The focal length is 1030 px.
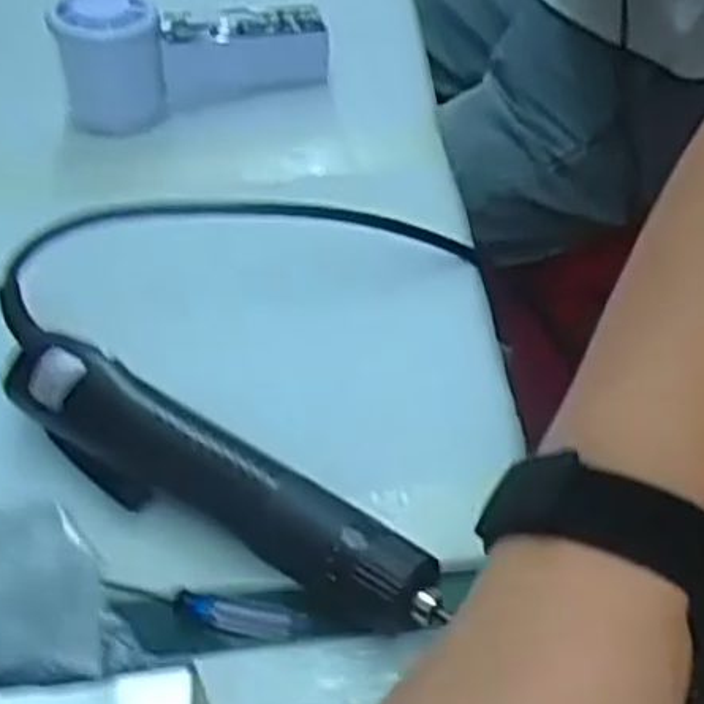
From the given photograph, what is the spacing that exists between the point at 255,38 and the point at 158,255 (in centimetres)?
20.3

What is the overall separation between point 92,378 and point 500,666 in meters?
0.237

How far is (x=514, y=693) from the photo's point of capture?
0.236 metres

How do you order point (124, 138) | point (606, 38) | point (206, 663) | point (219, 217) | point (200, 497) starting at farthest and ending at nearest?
point (606, 38) > point (124, 138) > point (219, 217) > point (200, 497) > point (206, 663)

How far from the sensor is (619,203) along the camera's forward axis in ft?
2.884

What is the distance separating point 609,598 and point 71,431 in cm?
24.9

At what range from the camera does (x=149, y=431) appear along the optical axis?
1.327ft

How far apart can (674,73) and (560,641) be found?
0.665 meters

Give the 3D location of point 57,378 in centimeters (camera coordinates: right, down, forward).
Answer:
(-11.5, 1.3, 42.5)

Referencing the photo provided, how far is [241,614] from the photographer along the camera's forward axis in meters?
0.381

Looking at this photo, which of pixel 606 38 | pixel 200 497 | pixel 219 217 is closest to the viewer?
pixel 200 497

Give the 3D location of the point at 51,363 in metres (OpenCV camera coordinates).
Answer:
(-0.118, 0.007, 0.428)

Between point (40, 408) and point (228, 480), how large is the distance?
88 mm

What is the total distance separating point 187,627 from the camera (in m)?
0.380

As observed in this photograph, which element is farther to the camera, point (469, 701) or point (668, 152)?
point (668, 152)

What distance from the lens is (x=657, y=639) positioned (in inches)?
9.49

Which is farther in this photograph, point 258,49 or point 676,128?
point 676,128

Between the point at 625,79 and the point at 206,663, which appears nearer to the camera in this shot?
the point at 206,663

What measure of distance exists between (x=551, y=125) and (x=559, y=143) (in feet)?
0.049

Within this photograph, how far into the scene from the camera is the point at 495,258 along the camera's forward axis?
924 millimetres

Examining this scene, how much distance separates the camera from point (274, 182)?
1.949 feet

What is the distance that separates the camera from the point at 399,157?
61.1cm

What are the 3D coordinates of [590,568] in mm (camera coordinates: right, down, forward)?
(60, 54, 247)
